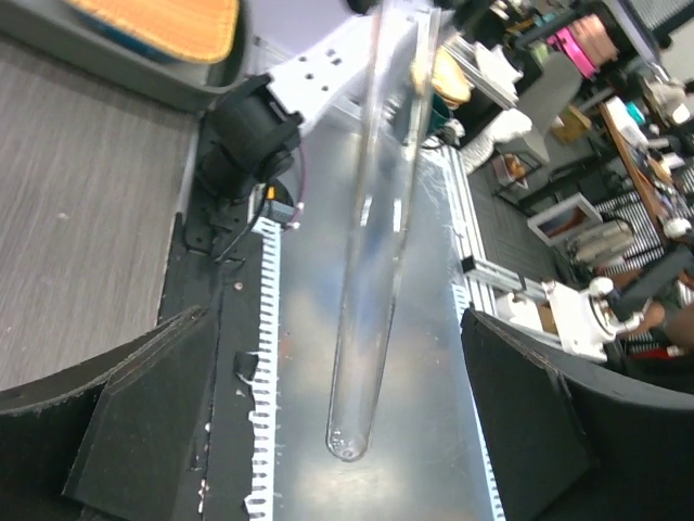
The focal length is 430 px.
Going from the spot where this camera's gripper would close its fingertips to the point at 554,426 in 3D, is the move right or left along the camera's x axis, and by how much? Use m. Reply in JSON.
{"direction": "right", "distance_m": 0.045}

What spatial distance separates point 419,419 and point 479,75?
0.993 metres

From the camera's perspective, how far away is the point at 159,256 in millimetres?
428

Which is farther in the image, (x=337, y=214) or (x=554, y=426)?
(x=337, y=214)

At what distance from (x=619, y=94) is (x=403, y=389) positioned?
4.042 metres

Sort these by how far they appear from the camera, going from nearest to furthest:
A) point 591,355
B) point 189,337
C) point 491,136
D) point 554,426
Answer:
point 554,426 → point 189,337 → point 591,355 → point 491,136

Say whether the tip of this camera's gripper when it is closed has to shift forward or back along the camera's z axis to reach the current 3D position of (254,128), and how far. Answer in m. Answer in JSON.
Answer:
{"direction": "forward", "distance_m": 0.246}

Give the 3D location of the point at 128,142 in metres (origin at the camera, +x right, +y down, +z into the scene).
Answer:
(-0.238, -0.130, 0.458)

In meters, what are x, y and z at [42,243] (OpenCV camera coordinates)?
(-0.265, -0.017, 0.366)

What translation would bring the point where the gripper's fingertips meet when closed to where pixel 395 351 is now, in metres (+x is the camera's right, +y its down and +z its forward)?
(0.068, 0.103, 0.435)

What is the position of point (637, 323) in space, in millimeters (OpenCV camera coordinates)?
(586, 124, 855)

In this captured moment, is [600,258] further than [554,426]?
Yes

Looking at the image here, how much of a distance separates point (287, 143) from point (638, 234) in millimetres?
4022

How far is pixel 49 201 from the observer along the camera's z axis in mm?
383

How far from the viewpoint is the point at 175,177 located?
47.8cm

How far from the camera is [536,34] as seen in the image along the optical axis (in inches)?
57.04

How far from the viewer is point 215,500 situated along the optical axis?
0.366 meters

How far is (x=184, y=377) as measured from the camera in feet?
0.389

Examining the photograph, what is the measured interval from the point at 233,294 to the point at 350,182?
0.983ft

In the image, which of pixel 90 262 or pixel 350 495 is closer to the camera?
pixel 90 262

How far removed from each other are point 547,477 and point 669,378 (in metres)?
1.115

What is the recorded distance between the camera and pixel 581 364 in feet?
0.301

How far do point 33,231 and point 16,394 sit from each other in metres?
0.368

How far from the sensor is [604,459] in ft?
0.225

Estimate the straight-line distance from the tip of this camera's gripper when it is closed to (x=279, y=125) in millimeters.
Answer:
296

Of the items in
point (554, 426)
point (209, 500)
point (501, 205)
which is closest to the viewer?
point (554, 426)

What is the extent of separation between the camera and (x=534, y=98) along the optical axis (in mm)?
2497
